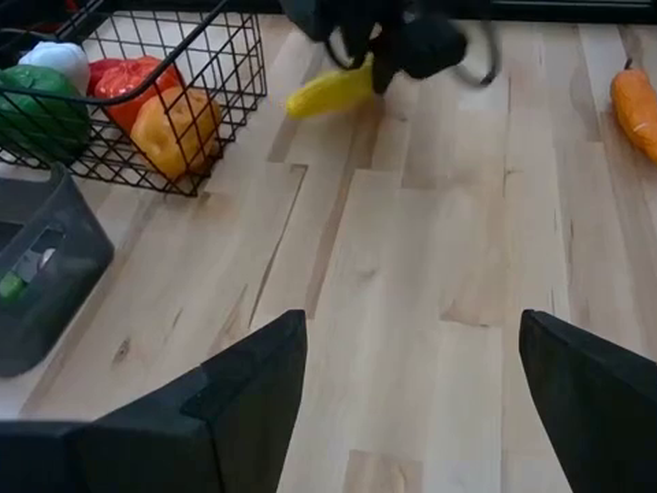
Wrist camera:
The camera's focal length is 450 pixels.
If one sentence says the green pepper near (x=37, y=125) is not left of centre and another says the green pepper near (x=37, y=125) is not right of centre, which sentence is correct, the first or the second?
the second

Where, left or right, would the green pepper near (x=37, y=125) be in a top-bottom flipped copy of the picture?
left

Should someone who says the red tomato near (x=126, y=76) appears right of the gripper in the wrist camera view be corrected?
yes

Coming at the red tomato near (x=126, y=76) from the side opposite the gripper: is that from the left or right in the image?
left

